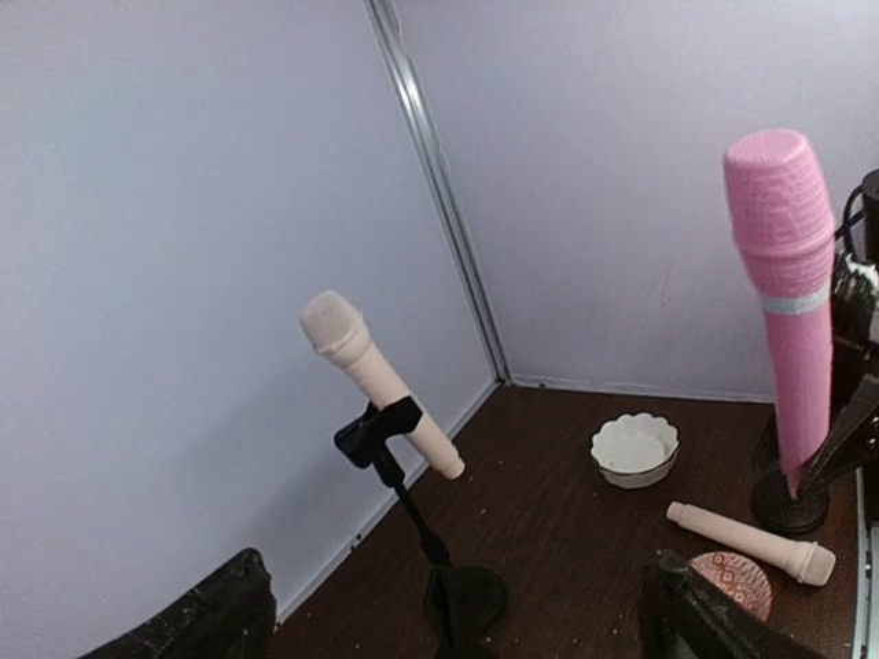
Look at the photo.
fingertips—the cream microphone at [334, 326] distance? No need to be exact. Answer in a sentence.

That's about 28 centimetres.

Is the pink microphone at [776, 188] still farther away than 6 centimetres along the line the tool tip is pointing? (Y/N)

Y

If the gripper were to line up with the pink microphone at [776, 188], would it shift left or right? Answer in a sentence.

I'm going with right.

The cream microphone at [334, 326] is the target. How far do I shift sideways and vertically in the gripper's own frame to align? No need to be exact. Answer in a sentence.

It's 9 centimetres left and 5 centimetres down.

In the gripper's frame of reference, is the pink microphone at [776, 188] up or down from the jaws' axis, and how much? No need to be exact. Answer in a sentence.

It's 8 centimetres up.

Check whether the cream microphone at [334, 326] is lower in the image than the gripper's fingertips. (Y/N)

N.

